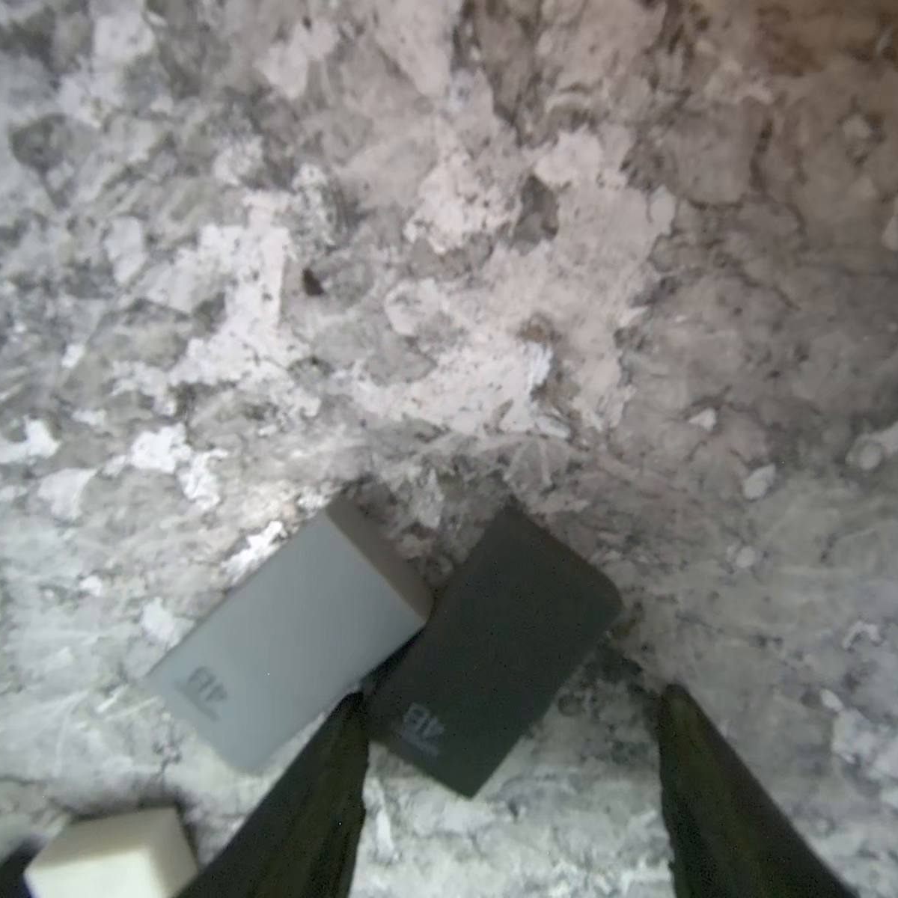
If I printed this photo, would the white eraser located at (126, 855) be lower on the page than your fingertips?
Yes.
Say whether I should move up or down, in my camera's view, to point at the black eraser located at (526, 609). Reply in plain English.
Shift up, then it points at the black eraser located at (526, 609).
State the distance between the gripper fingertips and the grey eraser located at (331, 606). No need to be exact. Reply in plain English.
Something like 0.04m.
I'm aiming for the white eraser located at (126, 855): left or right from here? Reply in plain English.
Should be left.
